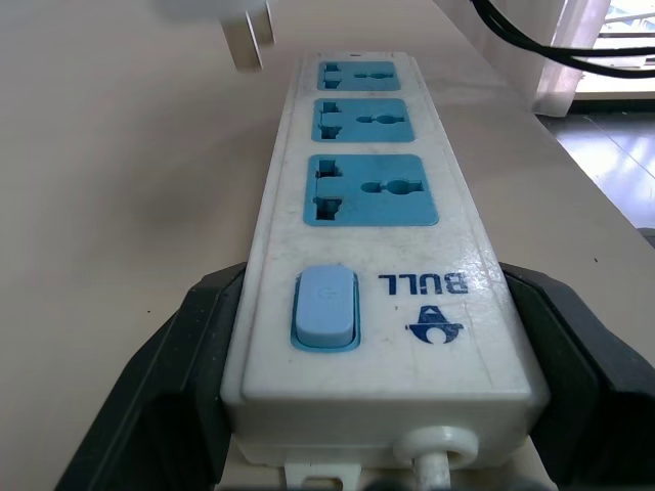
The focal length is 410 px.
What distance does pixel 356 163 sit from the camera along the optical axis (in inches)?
4.75

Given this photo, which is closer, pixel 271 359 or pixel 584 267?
pixel 271 359

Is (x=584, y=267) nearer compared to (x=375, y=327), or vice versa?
(x=375, y=327)

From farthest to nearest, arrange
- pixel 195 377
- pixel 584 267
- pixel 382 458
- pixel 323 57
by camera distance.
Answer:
pixel 323 57 > pixel 584 267 > pixel 382 458 > pixel 195 377

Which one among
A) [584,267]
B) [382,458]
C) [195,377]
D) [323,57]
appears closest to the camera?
[195,377]

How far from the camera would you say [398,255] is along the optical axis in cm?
8.9

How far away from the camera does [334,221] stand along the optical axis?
0.098 m

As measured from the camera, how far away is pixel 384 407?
0.224ft

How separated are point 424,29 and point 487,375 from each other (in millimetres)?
327

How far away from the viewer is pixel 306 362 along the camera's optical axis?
7.0cm

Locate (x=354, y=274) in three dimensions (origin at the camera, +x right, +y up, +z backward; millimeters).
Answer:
(6, -6, -83)

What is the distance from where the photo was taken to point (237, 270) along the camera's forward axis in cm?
9.3

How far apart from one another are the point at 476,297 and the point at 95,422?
6.9cm

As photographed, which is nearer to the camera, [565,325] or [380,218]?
[565,325]

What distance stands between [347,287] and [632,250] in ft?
0.402

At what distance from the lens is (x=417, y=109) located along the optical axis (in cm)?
14.9

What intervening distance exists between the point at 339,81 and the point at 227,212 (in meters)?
0.073

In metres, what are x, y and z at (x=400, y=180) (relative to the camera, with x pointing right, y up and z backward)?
(0.020, 0.018, -0.112)

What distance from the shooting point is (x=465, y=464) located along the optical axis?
3.14 inches

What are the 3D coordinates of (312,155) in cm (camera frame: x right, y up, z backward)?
(-0.5, 2.8, -12.5)

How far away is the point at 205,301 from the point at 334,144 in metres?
0.074

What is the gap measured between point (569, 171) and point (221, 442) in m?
0.180

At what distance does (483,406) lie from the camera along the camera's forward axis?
0.218ft
